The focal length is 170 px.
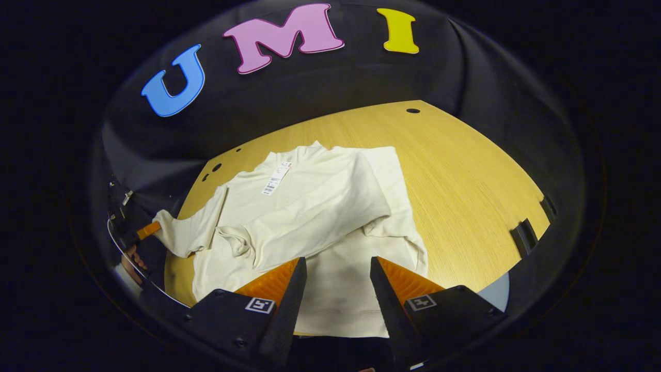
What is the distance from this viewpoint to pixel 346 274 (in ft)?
0.661

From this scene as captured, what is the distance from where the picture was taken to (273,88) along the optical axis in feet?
1.491

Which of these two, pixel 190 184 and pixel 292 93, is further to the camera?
pixel 190 184

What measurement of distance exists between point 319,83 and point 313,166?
0.381m

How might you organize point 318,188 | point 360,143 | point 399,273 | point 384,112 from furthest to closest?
point 384,112 > point 360,143 > point 318,188 > point 399,273

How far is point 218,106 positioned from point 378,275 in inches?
27.87

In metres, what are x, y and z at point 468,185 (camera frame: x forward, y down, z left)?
(0.256, -0.011, -0.286)

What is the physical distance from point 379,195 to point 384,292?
15.4 cm

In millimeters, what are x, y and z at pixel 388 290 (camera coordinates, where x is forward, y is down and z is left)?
(84, 74, -37)

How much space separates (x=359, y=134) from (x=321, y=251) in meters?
0.398

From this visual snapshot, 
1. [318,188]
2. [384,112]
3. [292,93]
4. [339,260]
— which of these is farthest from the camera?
[384,112]

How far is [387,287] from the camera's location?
0.088 metres

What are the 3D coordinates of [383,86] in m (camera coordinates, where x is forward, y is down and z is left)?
(0.529, -0.487, -0.217)

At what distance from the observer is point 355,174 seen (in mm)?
317

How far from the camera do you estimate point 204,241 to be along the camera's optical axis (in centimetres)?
28.3

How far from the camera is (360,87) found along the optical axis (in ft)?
1.734

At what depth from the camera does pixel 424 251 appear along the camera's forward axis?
19.7 centimetres

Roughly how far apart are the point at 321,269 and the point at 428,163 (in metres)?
0.329

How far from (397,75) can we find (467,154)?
0.464m

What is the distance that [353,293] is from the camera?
0.180 metres

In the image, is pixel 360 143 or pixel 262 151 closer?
pixel 360 143

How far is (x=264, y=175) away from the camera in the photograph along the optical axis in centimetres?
42.6

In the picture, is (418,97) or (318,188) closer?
(318,188)
